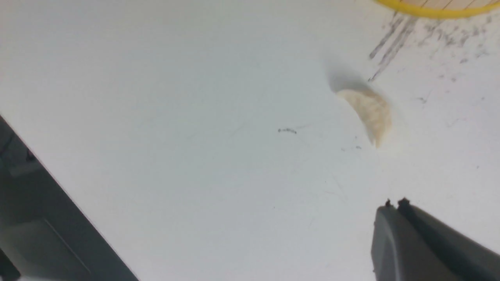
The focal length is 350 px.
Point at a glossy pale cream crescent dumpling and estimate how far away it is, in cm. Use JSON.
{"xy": [372, 108], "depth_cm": 29.1}
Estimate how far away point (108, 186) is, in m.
0.313
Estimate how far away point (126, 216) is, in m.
0.309
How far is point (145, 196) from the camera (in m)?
0.310
